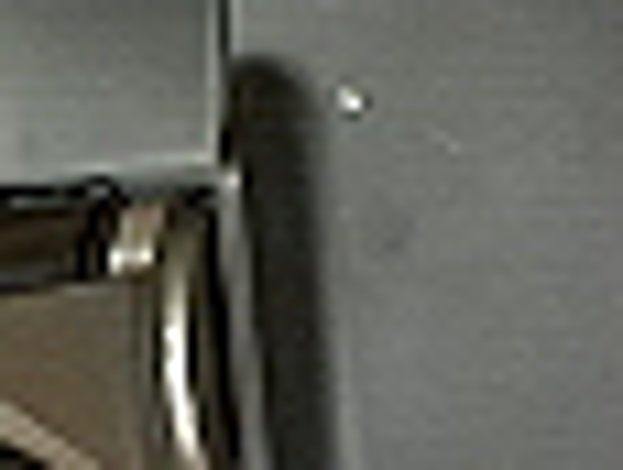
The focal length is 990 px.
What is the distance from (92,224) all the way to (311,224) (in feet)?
0.335

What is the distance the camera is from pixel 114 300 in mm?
317

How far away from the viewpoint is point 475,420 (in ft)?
1.313

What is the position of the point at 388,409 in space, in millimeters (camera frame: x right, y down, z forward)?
(28, 68, 403)

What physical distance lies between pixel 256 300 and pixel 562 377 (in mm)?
119

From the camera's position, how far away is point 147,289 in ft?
1.083

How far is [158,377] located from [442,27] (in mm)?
185

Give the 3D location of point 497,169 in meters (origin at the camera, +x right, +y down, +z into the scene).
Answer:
(0.071, -0.026, 0.404)

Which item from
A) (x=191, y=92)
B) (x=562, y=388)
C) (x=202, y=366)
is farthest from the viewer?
(x=191, y=92)

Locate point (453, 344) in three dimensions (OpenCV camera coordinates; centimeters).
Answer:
(5.3, 4.2, 40.2)

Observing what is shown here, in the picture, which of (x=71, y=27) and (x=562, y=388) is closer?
(x=562, y=388)

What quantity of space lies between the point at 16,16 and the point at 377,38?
0.189 metres

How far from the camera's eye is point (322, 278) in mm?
406

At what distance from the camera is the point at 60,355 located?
28.8 centimetres

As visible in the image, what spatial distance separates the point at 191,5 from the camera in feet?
1.490

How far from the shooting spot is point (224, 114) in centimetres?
43.6

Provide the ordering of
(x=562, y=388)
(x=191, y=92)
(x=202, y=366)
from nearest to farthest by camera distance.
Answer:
(x=202, y=366) < (x=562, y=388) < (x=191, y=92)

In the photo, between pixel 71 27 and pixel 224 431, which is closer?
pixel 224 431

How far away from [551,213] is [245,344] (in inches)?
5.10

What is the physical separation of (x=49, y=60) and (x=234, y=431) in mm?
213

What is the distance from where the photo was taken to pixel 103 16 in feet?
1.532

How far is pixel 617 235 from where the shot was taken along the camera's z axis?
398 mm

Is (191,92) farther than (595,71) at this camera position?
Yes
